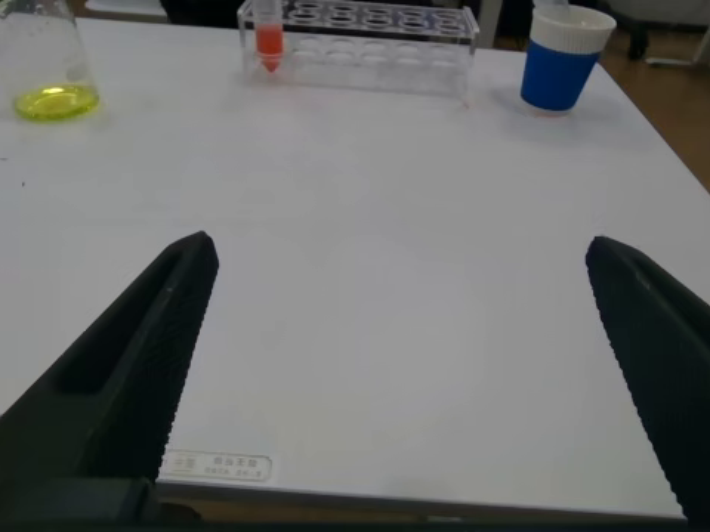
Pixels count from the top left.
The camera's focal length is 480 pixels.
I want to know how far the surface at (317, 62) is from the camera. A rough figure will do.

About 54cm

what depth is the surface at (419, 327) at
A rough figure will do.

About 29cm

Tell me how far into the scene the surface at (339, 410) sits, measured from the camera. A rough figure will do.

About 24cm

The surface at (321, 118) is how far from the camera? A rough figure will do.

About 47cm

How much farther from the camera is the surface at (318, 76) than the surface at (329, 254)? A rough figure will do.

About 20cm

